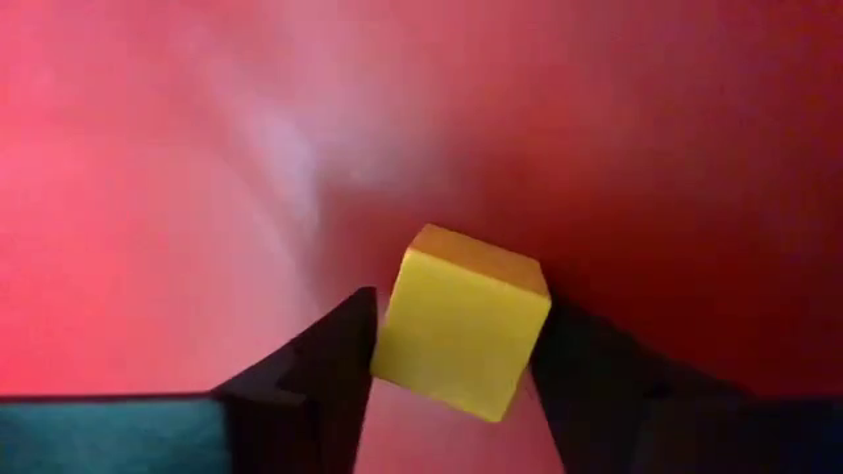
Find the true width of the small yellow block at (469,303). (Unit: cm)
3.0 centimeters
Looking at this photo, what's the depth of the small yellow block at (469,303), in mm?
87 millimeters
